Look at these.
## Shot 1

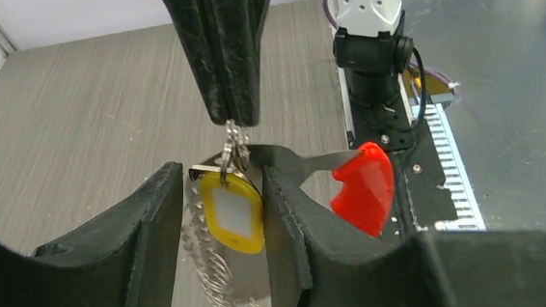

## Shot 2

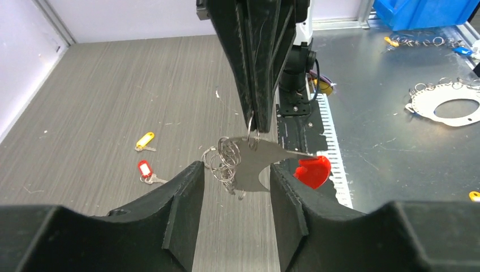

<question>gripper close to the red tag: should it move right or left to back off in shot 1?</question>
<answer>left</answer>
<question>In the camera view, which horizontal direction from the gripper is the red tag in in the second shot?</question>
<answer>left</answer>
